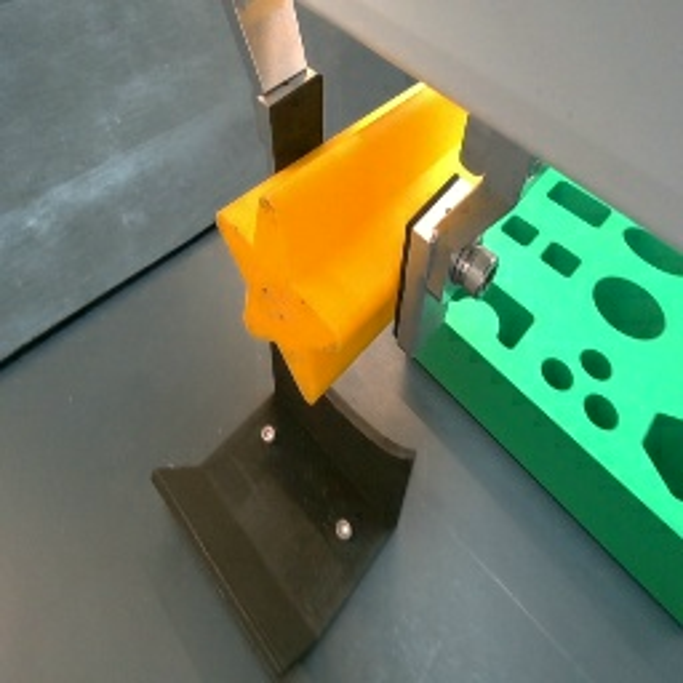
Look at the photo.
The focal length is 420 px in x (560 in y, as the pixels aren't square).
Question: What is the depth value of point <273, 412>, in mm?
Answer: Roughly 316 millimetres.

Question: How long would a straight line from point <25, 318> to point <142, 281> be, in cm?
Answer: Around 9.5 centimetres.

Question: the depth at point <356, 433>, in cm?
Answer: 25.6 centimetres or so.

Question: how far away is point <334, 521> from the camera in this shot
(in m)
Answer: The depth is 0.275 metres.

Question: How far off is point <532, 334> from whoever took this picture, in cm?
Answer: The depth is 30.5 centimetres.

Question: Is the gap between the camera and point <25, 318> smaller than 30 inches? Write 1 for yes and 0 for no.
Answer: 1

